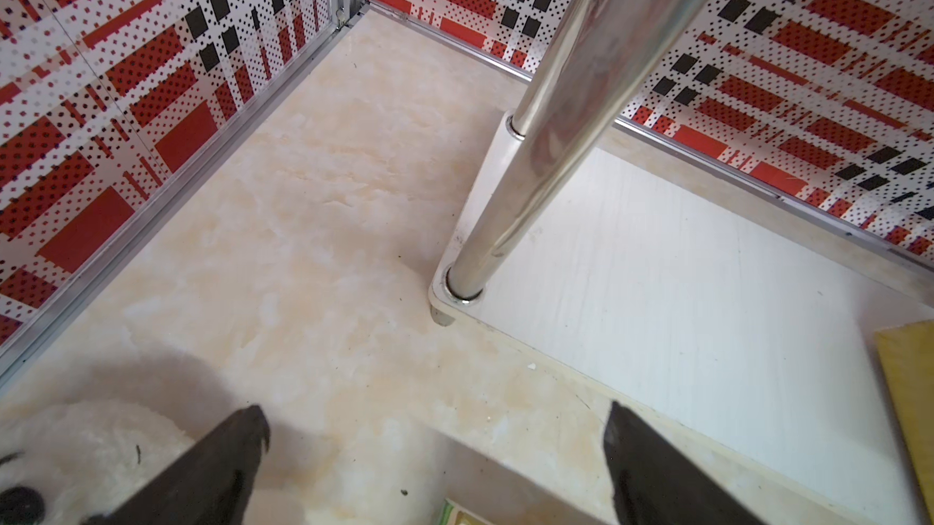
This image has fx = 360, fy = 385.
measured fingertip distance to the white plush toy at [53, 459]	18.7 cm
